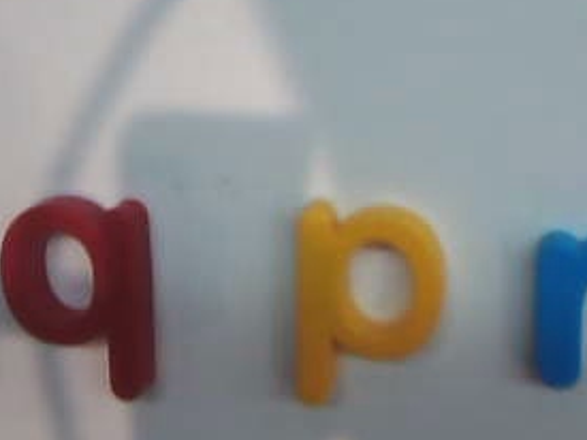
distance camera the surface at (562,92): 13.6 centimeters from the camera.
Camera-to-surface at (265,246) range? The depth is 15.4 centimeters.
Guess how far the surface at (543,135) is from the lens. Around 13.9 centimeters.
